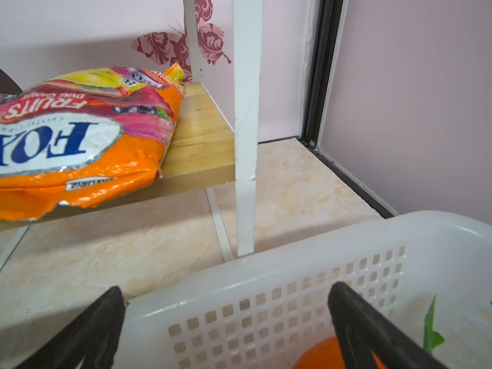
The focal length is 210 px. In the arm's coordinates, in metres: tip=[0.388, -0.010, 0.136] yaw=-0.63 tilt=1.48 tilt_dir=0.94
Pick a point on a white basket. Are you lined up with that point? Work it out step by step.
White basket: at (242, 316)
Going straight down, the gripper lands at: (231, 351)
Offset right in the image: about 0.008 m
Offset up in the image: about 0.008 m
Image right, in the arm's axes = (cos(yaw), sin(yaw)) = (cos(-0.63), sin(-0.63)) = (0.808, -0.589)
Image up, in the arm's axes = (-sin(yaw), cos(yaw)) = (0.589, 0.808)
Move = offset right * image right + offset up * image up = 0.008 * (0.808, -0.589) + 0.008 * (0.589, 0.808) = (0.011, 0.002) m
Target = tip + move = (0.388, -0.010) + (0.011, 0.002) = (0.399, -0.008) m
Length of the move = sqrt(0.011^2 + 0.002^2) = 0.011 m
Lined up (within 0.02 m)? 0.011 < 0.02, so yes
